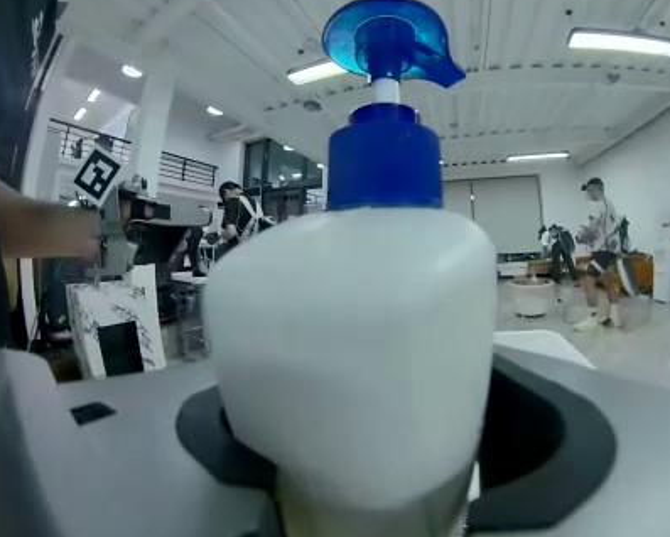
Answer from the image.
<question>Compute the depth of the spot at pixel (515, 73) in camera coordinates. [feet] Return JSON.</question>
<answer>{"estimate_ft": 5.6}</answer>
<question>The spot at pixel (515, 73) to the spot at pixel (559, 95), how far? [feet] Return JSON.</question>
<answer>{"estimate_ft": 3.4}</answer>
<question>How far away from the viewer does the spot at pixel (473, 98) sit? [feet] Return JSON.</question>
<answer>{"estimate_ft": 8.0}</answer>
<question>Where along the depth axis is the spot at pixel (216, 81), counting from the camera? [feet] Return JSON.</question>
<answer>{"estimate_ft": 7.7}</answer>
<question>Tell me how far into the scene the spot at pixel (443, 110) sits, measured from the camera. [feet] Return JSON.</question>
<answer>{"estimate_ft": 9.4}</answer>
<question>depth of the spot at pixel (248, 80)
[feet] Return JSON.</question>
<answer>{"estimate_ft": 7.9}</answer>
<question>Q: distance between the spot at pixel (443, 110) and the spot at pixel (275, 115)? [feet] Return JSON.</question>
<answer>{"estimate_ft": 7.9}</answer>
<question>Distance of the spot at pixel (473, 98) relative to the spot at pixel (216, 81)? [feet] Return JSON.</question>
<answer>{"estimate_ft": 10.3}</answer>
